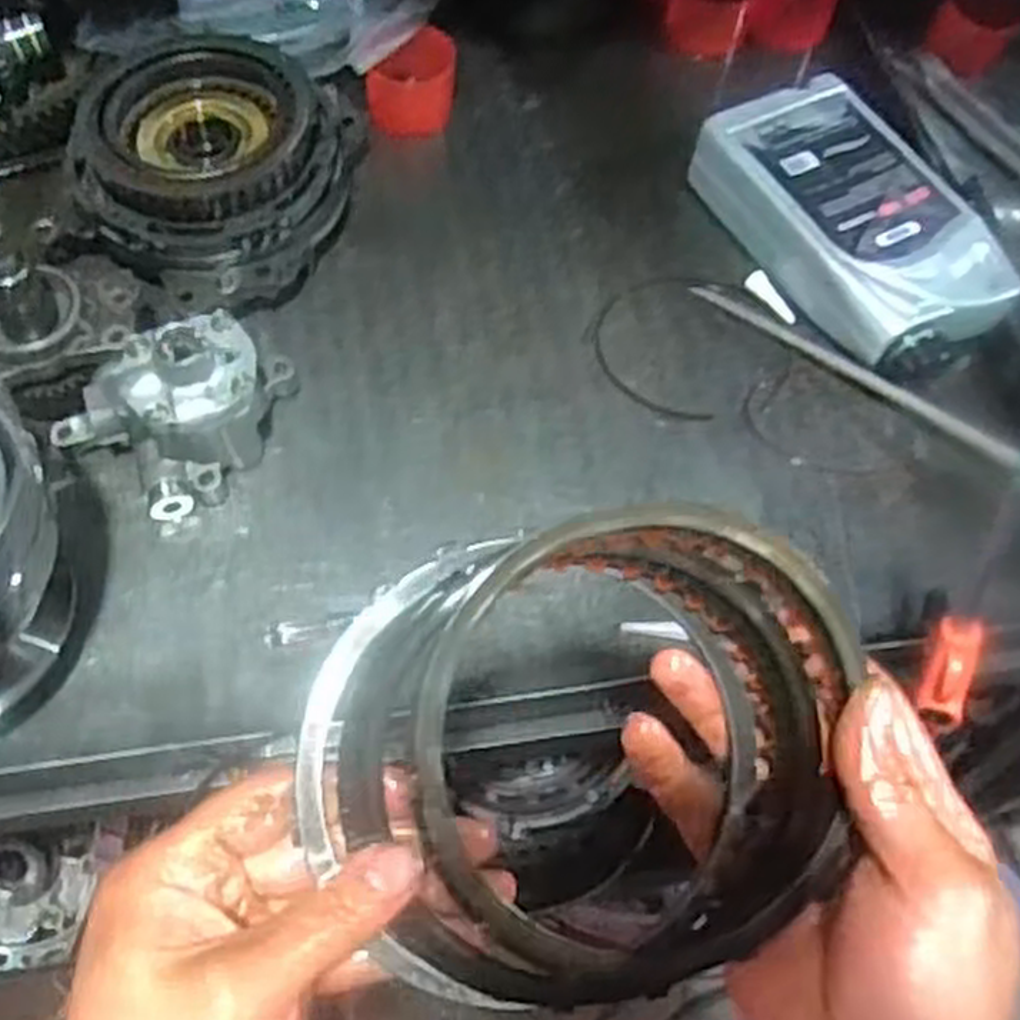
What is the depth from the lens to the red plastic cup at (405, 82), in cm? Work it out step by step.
Edges: (426, 26), (426, 138)
True size parallel to the image plane ≈ 8.0 cm
Apparent size = 138 − 26 = 112 px
Focal length ≈ 1120 px
Distance = focal length × true size ÷ apparent size = 1120 × 8.0 ÷ 112 = 80.0 cm
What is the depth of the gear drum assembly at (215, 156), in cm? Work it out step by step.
Edges: (66, 159), (363, 159)
True size parallel to the image plane ≈ 19.1 cm
Apparent size = 363 − 66 = 297 px
Distance = focal length × true size ÷ apparent size = 1120 × 19.1 ÷ 297 = 72.0 cm
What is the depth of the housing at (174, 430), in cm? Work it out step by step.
Edges: (280, 357), (151, 520)
True size parallel to the image plane ≈ 12.0 cm
Apparent size = √((280 − 151)² + (520 − 357)²) = 208 px
Distance = focal length × true size ÷ apparent size = 1120 × 12.0 ÷ 208 = 64.6 cm
